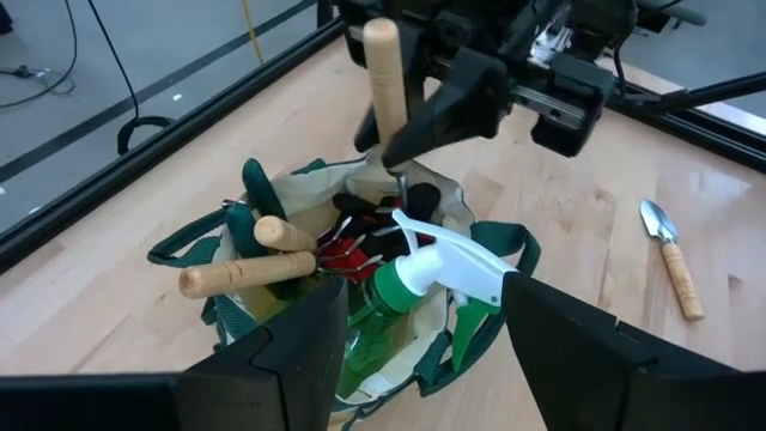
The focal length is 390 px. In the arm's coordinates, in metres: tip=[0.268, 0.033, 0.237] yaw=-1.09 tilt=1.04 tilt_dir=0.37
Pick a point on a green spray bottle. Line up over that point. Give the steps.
Green spray bottle: pixel (418, 278)
Going straight down, the gripper lands at: (366, 388)
Offset right in the image: about 0.026 m
Offset up in the image: about 0.058 m
Image right, in the arm's axes = (cos(yaw), sin(yaw)) = (cos(-1.09), sin(-1.09)) = (0.462, -0.887)
Image up, in the arm's axes = (-sin(yaw), cos(yaw)) = (0.887, 0.462)
Move = offset right * image right + offset up * image up = 0.026 * (0.462, -0.887) + 0.058 * (0.887, 0.462) = (0.063, 0.004) m
Goal = tip + move = (0.268, 0.033) + (0.063, 0.004) = (0.331, 0.037) m
Length of the move = sqrt(0.063^2 + 0.004^2) = 0.063 m
Lined up before the move (within 0.02 m)? 0.063 >= 0.02, so no
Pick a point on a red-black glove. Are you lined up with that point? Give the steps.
Red-black glove: pixel (358, 253)
Going straight down, the gripper lands at: (366, 388)
Offset right in the image: about -0.006 m
Offset up in the image: about 0.093 m
Image right, in the arm's axes = (cos(yaw), sin(yaw)) = (cos(-1.09), sin(-1.09)) = (0.462, -0.887)
Image up, in the arm's axes = (-sin(yaw), cos(yaw)) = (0.887, 0.462)
Move = offset right * image right + offset up * image up = -0.006 * (0.462, -0.887) + 0.093 * (0.887, 0.462) = (0.080, 0.048) m
Goal = tip + move = (0.268, 0.033) + (0.080, 0.048) = (0.348, 0.081) m
Length of the move = sqrt(0.080^2 + 0.048^2) = 0.093 m
Lined up (within 0.02 m)? 0.093 >= 0.02, so no
